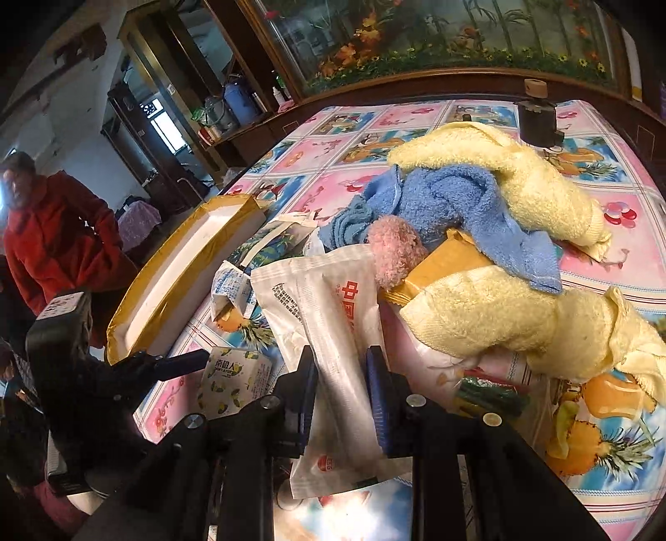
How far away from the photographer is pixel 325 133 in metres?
0.486

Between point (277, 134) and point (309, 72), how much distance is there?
0.457m

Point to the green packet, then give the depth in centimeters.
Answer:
[491, 393], 11.0 centimeters

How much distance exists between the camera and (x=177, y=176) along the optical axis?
2967 mm

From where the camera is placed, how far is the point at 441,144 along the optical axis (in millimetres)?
154

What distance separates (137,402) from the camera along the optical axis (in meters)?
0.132

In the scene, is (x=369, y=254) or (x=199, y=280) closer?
(x=369, y=254)

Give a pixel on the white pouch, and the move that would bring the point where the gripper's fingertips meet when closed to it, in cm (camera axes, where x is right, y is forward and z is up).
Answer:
(333, 333), offset (-0.4, -1.9, 1.6)

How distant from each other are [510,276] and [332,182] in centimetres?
27.6

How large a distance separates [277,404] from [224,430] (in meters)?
0.020

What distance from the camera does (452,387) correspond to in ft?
0.430

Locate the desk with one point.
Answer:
(604, 271)

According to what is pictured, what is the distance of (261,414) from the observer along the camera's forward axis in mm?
70

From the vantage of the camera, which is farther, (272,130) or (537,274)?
(272,130)

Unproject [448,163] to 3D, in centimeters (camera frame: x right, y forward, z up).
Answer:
(7.5, 15.1, 8.5)

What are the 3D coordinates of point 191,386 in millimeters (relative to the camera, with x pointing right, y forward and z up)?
(-144, 205, -97)

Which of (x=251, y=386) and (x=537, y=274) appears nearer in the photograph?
(x=537, y=274)

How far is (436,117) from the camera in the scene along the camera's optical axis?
36.8cm

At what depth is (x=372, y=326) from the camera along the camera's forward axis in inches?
5.12

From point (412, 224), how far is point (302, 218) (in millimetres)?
151
